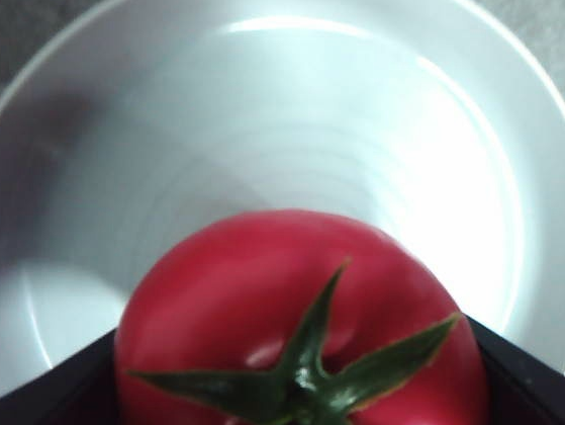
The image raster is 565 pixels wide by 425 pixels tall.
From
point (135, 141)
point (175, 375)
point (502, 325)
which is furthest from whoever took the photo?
point (502, 325)

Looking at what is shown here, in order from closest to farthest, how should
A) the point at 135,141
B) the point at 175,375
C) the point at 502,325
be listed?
the point at 175,375 < the point at 135,141 < the point at 502,325

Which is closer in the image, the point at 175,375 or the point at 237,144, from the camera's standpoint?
the point at 175,375

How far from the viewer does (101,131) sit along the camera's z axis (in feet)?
0.415

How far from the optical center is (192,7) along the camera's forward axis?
116 millimetres

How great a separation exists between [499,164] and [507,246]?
0.029 meters

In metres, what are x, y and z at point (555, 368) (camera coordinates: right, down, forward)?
(0.091, 0.052, 0.151)

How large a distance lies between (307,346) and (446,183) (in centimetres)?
9.7

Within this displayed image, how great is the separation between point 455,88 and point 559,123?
0.031 meters

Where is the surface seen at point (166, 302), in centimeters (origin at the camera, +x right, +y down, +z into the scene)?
(-1.9, 1.4, 7.5)

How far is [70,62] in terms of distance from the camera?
0.365 ft

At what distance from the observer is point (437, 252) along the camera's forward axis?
15.1 centimetres

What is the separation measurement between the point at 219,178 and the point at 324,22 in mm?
53

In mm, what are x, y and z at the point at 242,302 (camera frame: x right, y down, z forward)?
(-6, 14, 70)

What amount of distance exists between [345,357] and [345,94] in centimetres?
8.6

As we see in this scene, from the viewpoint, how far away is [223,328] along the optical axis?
0.069m

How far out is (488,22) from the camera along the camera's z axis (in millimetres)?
120

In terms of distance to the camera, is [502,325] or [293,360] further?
[502,325]

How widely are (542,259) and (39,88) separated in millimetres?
156

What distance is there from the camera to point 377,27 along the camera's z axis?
0.126m

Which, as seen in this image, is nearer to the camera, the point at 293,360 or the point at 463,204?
the point at 293,360

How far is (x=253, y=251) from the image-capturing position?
0.247 ft

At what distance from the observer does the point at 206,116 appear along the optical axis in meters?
0.131
